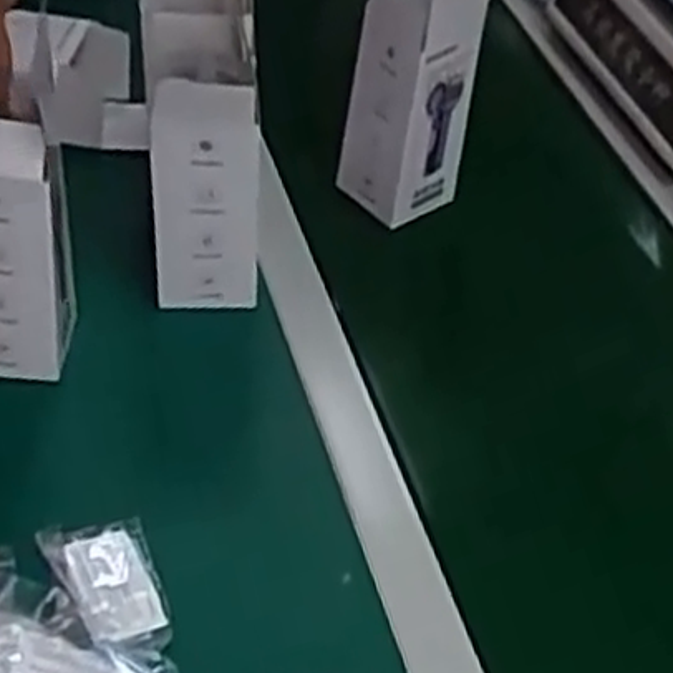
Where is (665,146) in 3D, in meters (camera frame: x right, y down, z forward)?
(0.280, -0.161, 0.990)

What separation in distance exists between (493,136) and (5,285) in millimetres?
654

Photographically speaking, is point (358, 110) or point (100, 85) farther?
point (100, 85)

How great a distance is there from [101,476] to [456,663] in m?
0.317

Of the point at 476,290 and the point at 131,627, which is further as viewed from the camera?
the point at 476,290

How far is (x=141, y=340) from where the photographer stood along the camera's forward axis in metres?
0.866

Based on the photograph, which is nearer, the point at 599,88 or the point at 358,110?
the point at 358,110

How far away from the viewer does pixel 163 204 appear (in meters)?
0.776

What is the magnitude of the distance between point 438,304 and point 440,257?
4.9 centimetres

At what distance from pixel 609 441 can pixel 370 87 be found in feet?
1.519

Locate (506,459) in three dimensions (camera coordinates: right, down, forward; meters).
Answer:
(0.173, 0.126, 1.182)

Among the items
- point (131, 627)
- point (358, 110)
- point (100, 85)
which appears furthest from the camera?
point (100, 85)

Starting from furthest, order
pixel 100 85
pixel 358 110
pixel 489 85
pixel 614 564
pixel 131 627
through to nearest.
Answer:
pixel 489 85 → pixel 614 564 → pixel 100 85 → pixel 358 110 → pixel 131 627

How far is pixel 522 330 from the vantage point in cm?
119.3

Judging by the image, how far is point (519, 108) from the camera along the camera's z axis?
121.8cm

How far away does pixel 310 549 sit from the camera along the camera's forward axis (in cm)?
68.7

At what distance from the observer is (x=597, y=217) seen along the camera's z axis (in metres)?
1.149

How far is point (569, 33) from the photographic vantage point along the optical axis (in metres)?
1.150

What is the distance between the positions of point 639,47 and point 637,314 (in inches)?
9.96

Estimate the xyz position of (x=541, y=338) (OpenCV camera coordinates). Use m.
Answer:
(0.208, 0.003, 1.183)

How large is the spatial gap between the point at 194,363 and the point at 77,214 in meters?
0.177

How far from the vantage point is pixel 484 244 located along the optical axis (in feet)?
3.973

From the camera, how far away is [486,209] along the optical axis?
1210 mm
